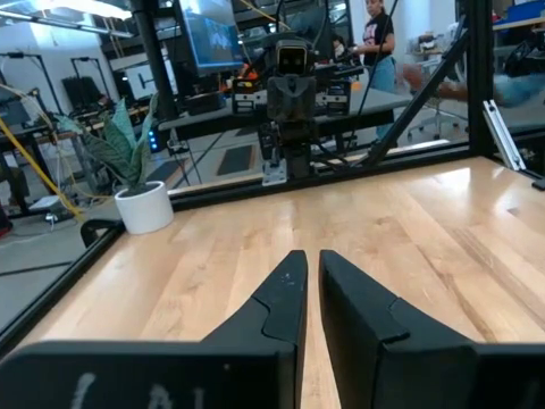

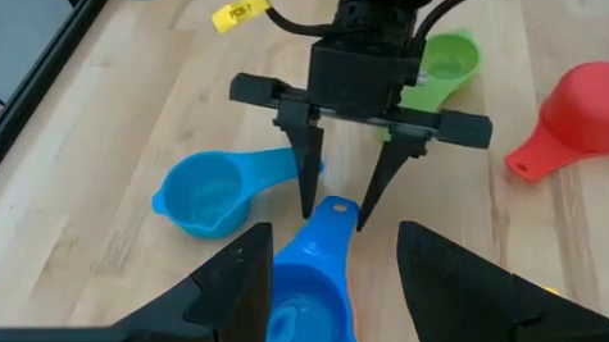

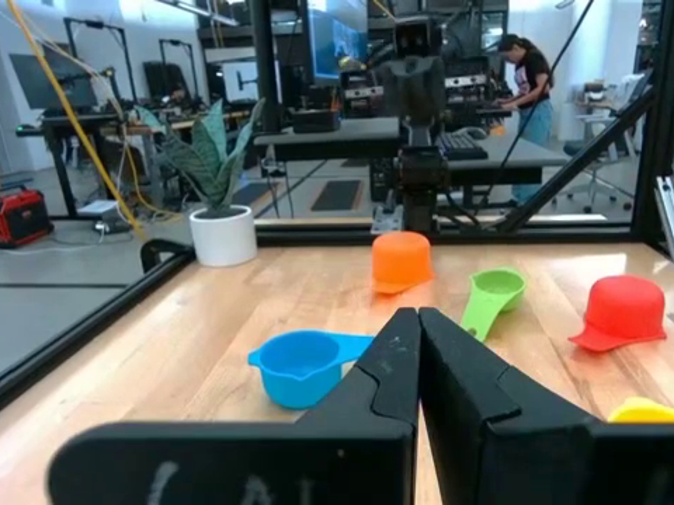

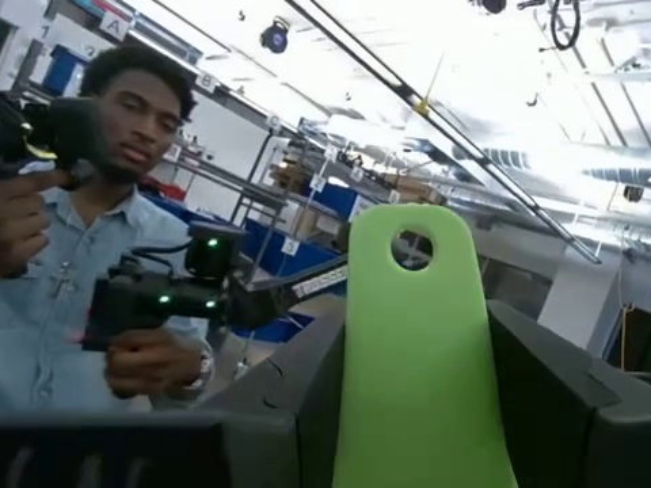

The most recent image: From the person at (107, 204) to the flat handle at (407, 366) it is 0.664 meters.
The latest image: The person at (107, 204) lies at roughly 0.659 meters from the camera.
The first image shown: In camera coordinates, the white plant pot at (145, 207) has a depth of 0.698 meters.
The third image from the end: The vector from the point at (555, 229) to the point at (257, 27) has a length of 0.385 meters.
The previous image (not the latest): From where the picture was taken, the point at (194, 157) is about 0.677 meters away.
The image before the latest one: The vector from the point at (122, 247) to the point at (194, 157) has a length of 3.568 meters.
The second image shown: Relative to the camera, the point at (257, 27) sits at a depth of 0.510 meters.
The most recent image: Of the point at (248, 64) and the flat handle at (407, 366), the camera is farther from the point at (248, 64).
